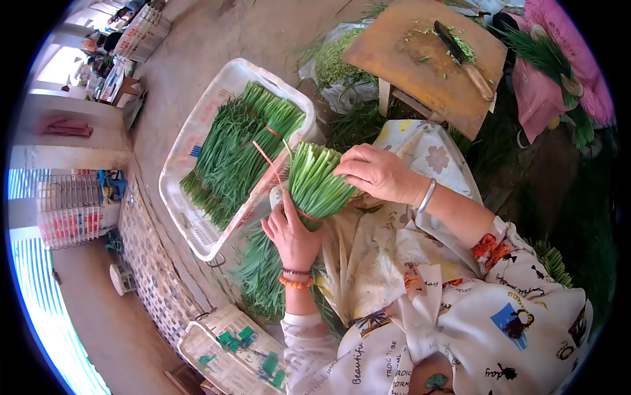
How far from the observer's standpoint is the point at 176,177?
2.574 ft

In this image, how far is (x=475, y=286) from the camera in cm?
16.3

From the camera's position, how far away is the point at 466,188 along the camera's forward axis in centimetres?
32.8

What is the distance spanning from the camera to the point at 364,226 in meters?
0.462

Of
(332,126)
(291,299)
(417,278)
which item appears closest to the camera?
(417,278)

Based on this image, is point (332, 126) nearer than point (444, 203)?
No

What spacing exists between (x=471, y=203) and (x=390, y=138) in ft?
1.409

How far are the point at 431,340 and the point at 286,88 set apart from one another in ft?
2.071

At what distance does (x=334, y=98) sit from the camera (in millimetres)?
794

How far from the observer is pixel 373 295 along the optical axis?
1.003 feet

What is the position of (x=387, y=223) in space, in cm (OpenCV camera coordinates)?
(16.5, 5.5, 46.0)

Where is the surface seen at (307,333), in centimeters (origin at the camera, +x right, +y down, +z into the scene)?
(-1.8, 23.6, 30.1)

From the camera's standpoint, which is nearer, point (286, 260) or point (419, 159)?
point (286, 260)

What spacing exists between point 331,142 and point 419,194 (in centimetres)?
64.2

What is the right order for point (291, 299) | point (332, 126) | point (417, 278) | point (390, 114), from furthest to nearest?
point (332, 126), point (390, 114), point (291, 299), point (417, 278)

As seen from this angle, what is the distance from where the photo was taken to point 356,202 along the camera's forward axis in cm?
48.1

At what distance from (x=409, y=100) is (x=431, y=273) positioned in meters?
0.516

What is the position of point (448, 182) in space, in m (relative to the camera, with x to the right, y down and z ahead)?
(0.271, -0.037, 0.353)

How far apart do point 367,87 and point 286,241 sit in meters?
0.739

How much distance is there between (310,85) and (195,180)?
0.713 m

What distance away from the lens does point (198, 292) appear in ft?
3.934

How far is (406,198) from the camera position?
0.258 meters

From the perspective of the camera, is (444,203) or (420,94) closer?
(444,203)
